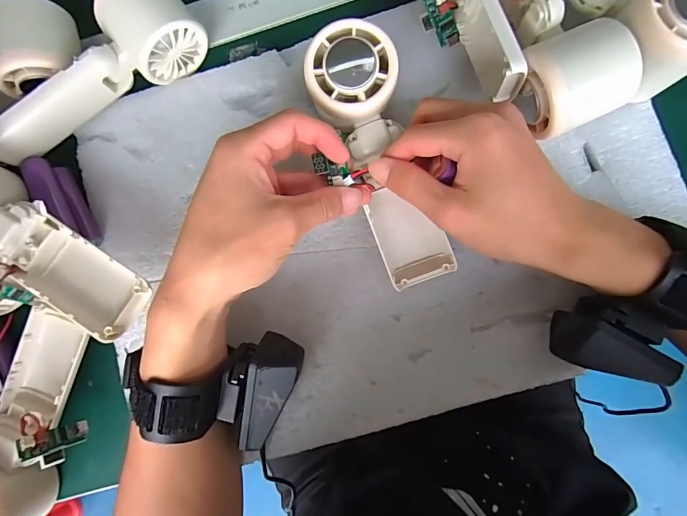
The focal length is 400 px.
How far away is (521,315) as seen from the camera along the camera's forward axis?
26.7 cm

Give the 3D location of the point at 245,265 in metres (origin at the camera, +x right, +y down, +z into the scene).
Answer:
(-0.049, 0.003, 0.201)

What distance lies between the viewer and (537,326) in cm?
26.6

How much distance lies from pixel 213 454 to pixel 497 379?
0.599ft

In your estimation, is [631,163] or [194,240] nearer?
[194,240]

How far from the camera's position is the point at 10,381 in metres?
0.276

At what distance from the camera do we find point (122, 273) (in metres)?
0.242

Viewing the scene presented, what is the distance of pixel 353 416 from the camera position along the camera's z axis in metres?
0.273

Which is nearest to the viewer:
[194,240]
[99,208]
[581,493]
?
[194,240]

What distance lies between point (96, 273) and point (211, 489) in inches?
5.84

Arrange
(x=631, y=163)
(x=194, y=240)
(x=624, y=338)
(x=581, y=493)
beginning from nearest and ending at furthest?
(x=194, y=240)
(x=624, y=338)
(x=631, y=163)
(x=581, y=493)

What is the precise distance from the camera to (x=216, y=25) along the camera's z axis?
0.303 metres

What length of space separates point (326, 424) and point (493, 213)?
17.7cm

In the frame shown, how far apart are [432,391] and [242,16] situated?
314 millimetres

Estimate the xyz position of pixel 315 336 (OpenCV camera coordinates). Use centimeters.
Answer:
(-1.9, 5.3, 27.6)

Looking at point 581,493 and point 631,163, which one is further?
point 581,493

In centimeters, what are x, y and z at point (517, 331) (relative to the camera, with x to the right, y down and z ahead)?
(11.5, 4.7, 26.6)

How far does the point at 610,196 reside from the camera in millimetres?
263

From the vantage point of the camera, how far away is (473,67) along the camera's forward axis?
10.39 inches

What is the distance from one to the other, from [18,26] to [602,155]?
408mm

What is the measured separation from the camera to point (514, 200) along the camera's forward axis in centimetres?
19.8

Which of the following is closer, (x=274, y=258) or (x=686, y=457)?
(x=274, y=258)

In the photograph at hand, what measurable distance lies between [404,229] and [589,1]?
0.182m
